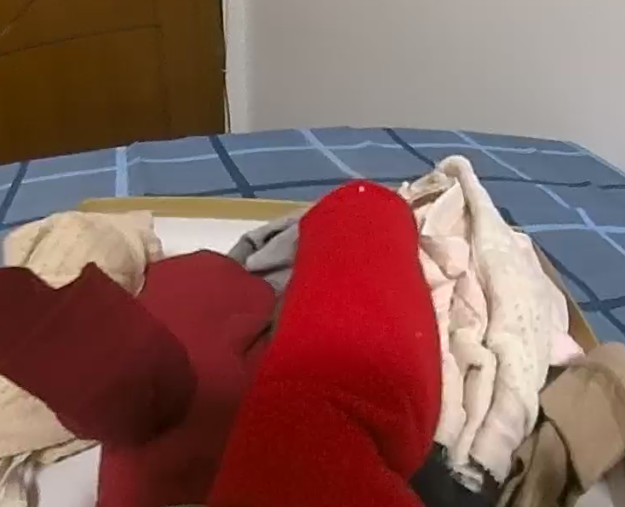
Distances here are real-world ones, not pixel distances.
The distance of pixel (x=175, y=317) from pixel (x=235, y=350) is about 3.1 cm.
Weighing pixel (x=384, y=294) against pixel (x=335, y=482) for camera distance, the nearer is pixel (x=335, y=482).
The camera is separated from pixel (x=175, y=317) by 20.2 cm.
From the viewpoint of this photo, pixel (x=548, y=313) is 20.0 cm away.
